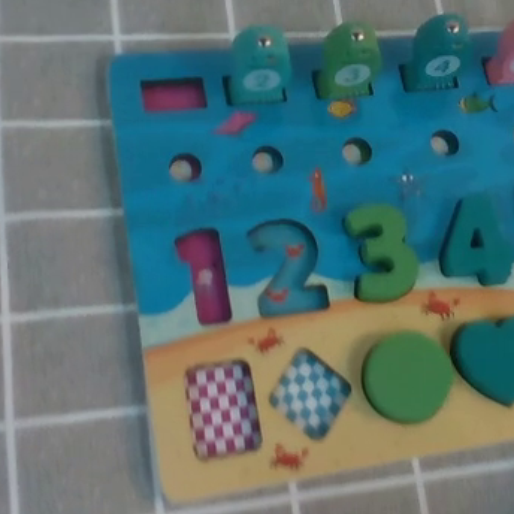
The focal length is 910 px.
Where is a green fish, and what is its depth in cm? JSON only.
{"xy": [344, 59], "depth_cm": 36.4}
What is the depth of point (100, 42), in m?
0.383
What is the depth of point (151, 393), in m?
0.330
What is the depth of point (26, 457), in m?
0.320
